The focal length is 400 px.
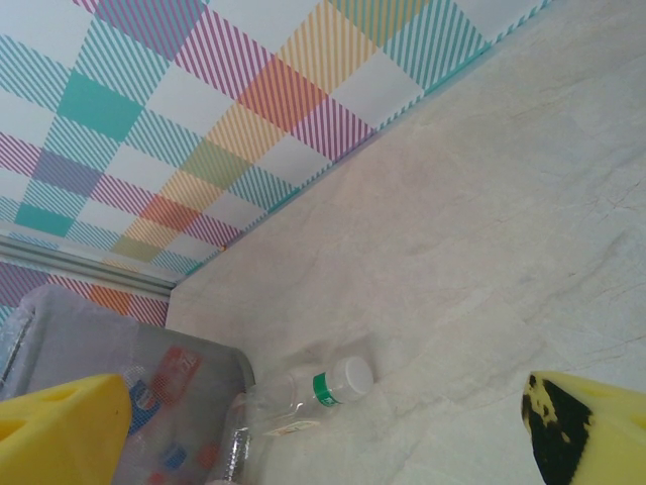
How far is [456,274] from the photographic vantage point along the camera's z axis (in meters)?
0.38

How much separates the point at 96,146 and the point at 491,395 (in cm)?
60.4

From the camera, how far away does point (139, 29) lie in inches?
17.20

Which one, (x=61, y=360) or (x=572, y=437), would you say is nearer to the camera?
(x=572, y=437)

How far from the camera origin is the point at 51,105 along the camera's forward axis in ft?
1.71

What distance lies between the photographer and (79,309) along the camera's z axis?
1.458ft

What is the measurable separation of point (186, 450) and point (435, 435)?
306mm

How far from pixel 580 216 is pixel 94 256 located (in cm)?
90.2

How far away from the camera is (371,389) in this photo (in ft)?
1.33

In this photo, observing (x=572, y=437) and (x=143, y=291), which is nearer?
(x=572, y=437)

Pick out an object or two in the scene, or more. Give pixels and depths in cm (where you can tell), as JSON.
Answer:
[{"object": "bin wall", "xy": [92, 334], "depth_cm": 43.9}, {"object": "white-capped clear bottle", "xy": [312, 390]}]

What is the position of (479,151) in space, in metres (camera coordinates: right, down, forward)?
(0.164, -0.094, 0.400)

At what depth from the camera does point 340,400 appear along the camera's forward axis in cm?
38.9

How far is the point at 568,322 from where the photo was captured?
0.29 meters

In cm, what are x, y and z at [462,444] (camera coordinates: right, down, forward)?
(11.7, 16.2, 31.9)

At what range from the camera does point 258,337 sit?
0.60 metres

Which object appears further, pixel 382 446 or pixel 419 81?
pixel 419 81

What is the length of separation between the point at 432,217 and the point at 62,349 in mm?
408
